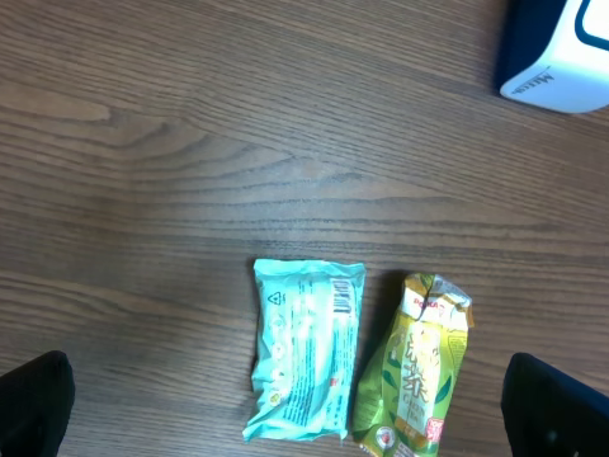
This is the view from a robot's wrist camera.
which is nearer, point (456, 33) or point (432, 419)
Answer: That would be point (432, 419).
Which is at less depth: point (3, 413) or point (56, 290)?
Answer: The nearer one is point (3, 413).
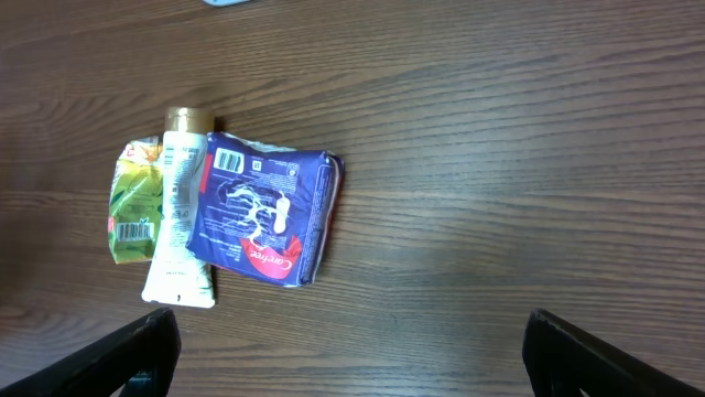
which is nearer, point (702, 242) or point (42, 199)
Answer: That would be point (702, 242).
